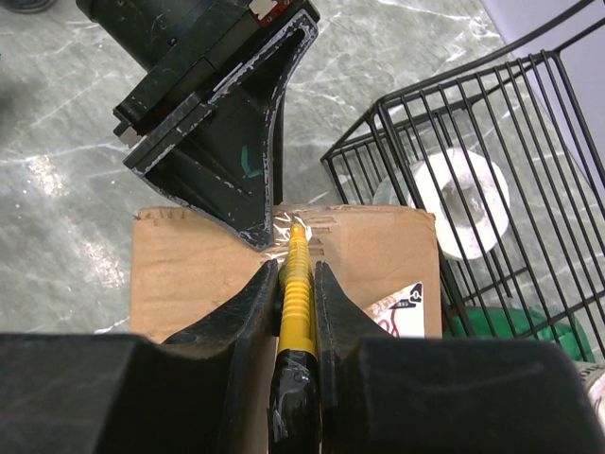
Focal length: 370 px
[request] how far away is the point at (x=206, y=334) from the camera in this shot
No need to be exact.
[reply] 77 millimetres.
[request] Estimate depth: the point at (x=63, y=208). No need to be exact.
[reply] 367 millimetres.
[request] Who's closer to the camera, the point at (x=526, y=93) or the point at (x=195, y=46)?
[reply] The point at (x=195, y=46).
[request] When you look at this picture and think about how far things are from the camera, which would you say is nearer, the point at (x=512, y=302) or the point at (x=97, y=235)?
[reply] The point at (x=97, y=235).
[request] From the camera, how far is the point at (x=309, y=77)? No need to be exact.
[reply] 425 millimetres.
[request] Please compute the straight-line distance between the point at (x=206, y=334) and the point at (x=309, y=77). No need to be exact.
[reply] 398 millimetres.
